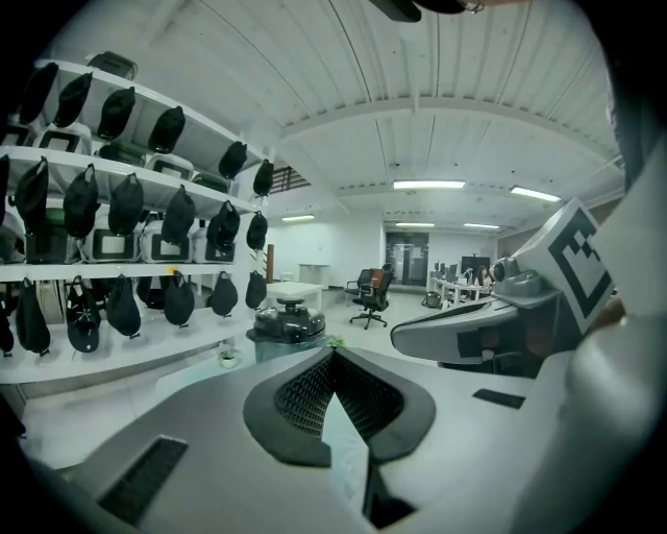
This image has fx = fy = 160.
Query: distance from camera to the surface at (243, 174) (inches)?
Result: Approx. 48.8 inches
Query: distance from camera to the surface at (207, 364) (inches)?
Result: Approx. 18.1 inches
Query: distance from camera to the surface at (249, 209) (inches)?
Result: Approx. 37.5 inches
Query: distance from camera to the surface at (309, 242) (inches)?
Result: Approx. 188.9 inches
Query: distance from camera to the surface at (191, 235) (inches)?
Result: Approx. 30.4 inches
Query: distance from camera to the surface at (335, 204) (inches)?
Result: Approx. 173.9 inches
